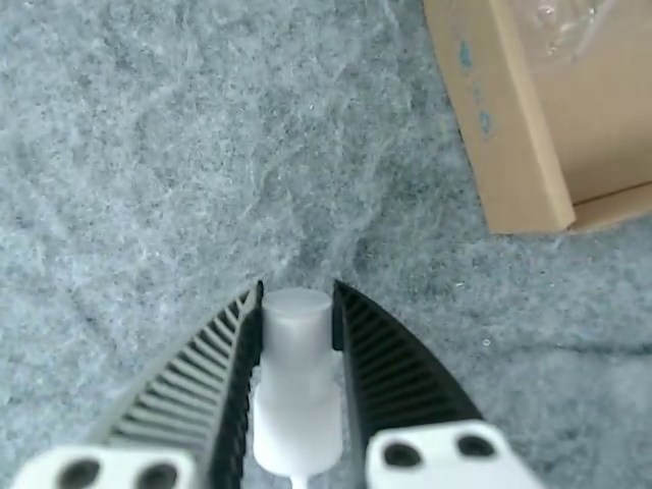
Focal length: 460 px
* **camera-to-point at (12, 448) distance:** 17.4 cm.
* **camera range to the point at (299, 158):** 16.8 cm.
* **viewer distance to the point at (512, 209):** 14.8 cm.
* **camera range to the point at (180, 453):** 7.6 cm.
* **depth reading for the point at (205, 144):** 16.9 cm.
* **the point at (493, 262) depth:** 16.7 cm.
* **d(the point at (493, 262), the point at (299, 158)):** 8.0 cm.
* **the point at (590, 317) z-depth:** 16.7 cm.
